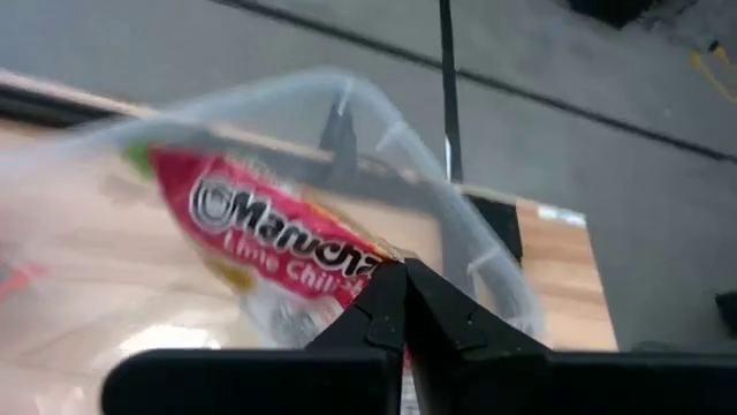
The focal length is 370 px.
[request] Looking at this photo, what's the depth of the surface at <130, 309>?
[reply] roughly 0.26 meters
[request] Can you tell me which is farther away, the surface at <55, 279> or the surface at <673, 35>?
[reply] the surface at <673, 35>
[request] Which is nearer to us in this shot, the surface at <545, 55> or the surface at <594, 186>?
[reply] the surface at <594, 186>
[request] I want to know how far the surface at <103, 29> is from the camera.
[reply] roughly 1.45 meters
